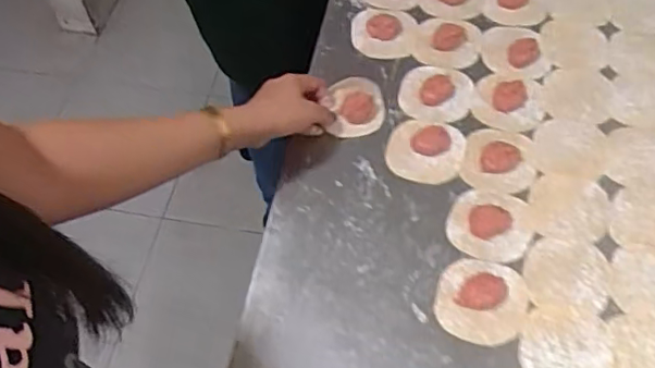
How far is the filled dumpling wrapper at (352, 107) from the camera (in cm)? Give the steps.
Edge pixels: (355, 76), (355, 137)
Physical size ≈ 6.6 cm
Size in the image = 137 - 76 = 61 px
Focal length ≈ 640 px
Depth = focal length · physical size / size in the image = 640 · 6.6 / 61 = 69.2 cm
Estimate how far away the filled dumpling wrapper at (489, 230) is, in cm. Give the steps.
Edge pixels: (445, 233), (534, 233)
Physical size ≈ 8.8 cm
Size in the image = 534 - 445 = 89 px
Depth = focal length · physical size / size in the image = 640 · 8.8 / 89 = 63.3 cm
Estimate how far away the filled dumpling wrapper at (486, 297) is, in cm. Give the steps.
Edge pixels: (433, 302), (528, 302)
Physical size ≈ 8.8 cm
Size in the image = 528 - 433 = 95 px
Depth = focal length · physical size / size in the image = 640 · 8.8 / 95 = 59.3 cm
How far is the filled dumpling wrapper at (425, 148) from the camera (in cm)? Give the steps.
Edge pixels: (384, 151), (464, 151)
Physical size ≈ 8.6 cm
Size in the image = 464 - 384 = 80 px
Depth = focal length · physical size / size in the image = 640 · 8.6 / 80 = 68.8 cm
